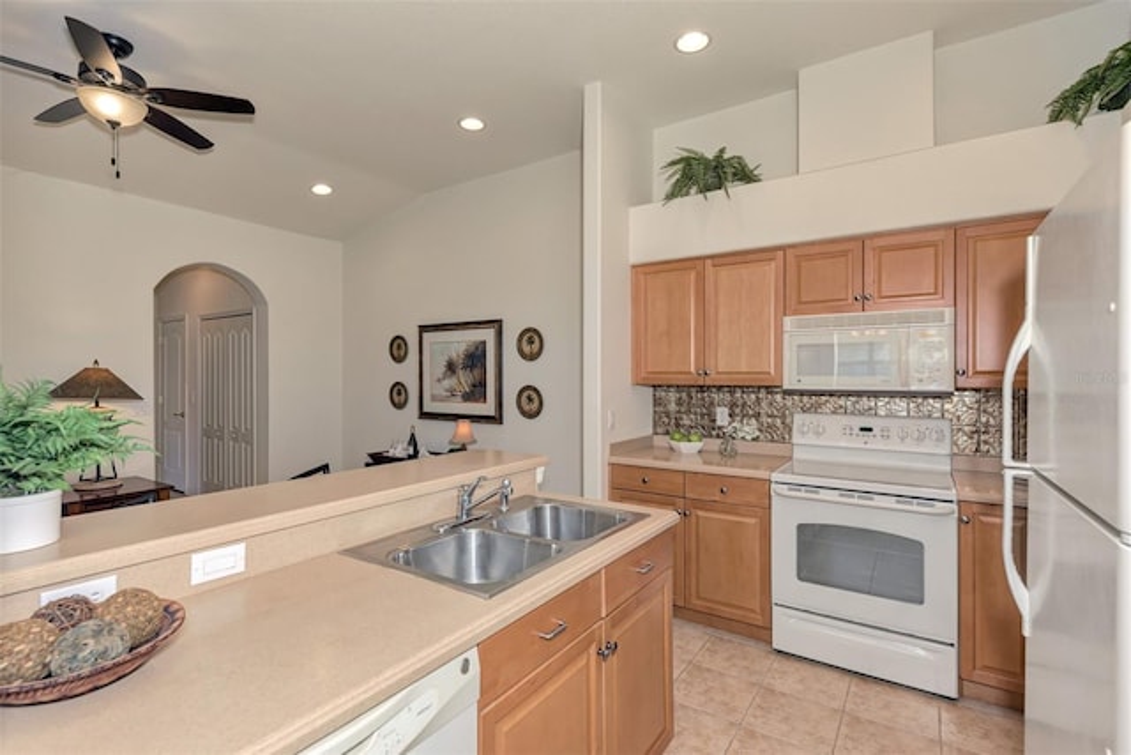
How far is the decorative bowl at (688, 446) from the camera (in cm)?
335.7
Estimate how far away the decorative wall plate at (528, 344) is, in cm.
425.4
